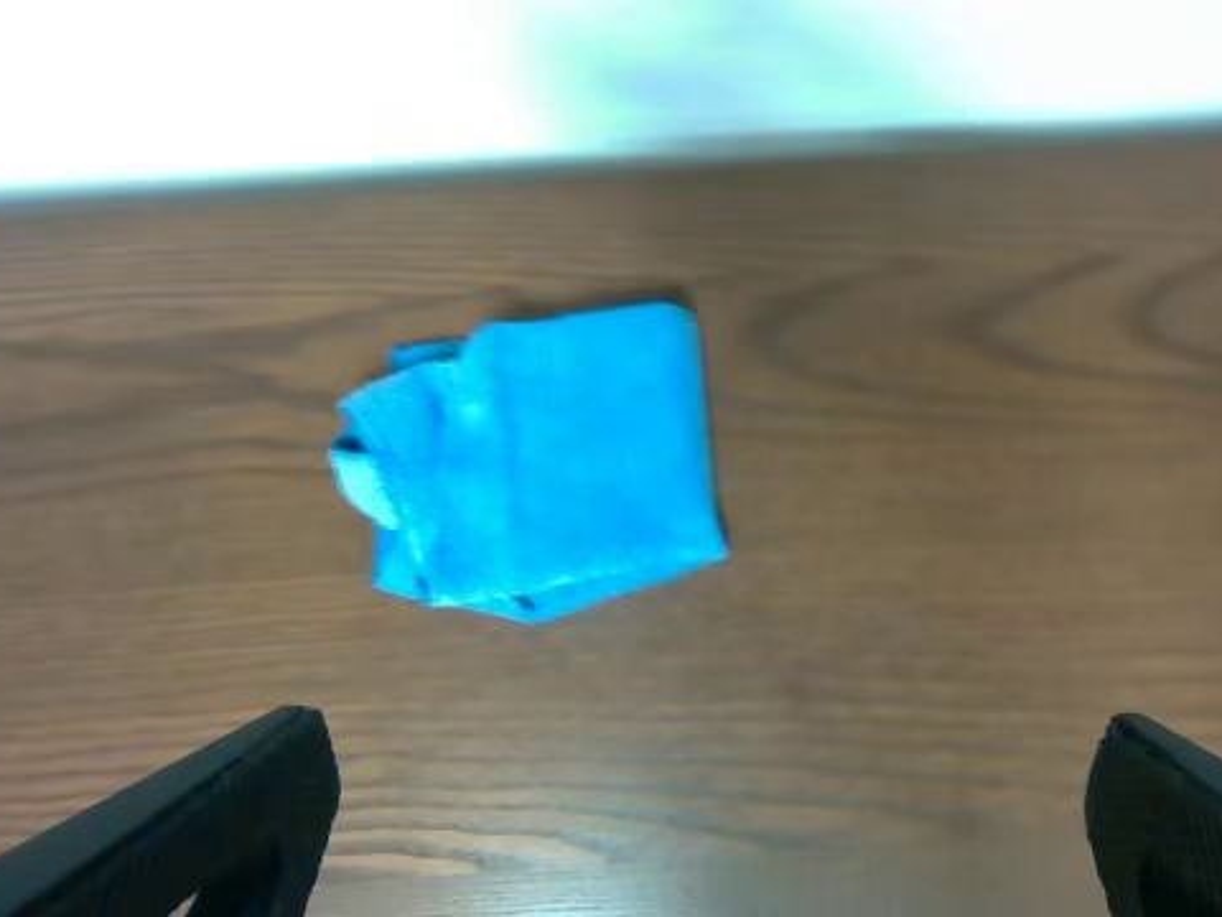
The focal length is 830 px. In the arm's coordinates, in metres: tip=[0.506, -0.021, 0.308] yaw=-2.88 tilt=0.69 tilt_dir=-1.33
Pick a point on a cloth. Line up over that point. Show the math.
Cloth: pixel (520, 454)
Going straight down, the gripper lands at: (692, 678)
Offset right in the picture ≈ -0.082 m
Offset up in the picture ≈ 0.102 m
Picture right, in the arm's axes = (cos(yaw), sin(yaw)) = (cos(-2.88), sin(-2.88)) = (-0.966, -0.259)
Picture up, in the arm's axes = (-sin(yaw), cos(yaw)) = (0.259, -0.966)
Move = offset right * picture right + offset up * picture up = -0.082 * (-0.966, -0.259) + 0.102 * (0.259, -0.966) = (0.106, -0.077) m
New position = tip + move = (0.506, -0.021) + (0.106, -0.077) = (0.612, -0.098) m
Distance to move = sqrt(0.106^2 + (-0.077)^2) = 0.131 m
Lined up before the move (within 0.02 m)? 0.131 >= 0.02, so no
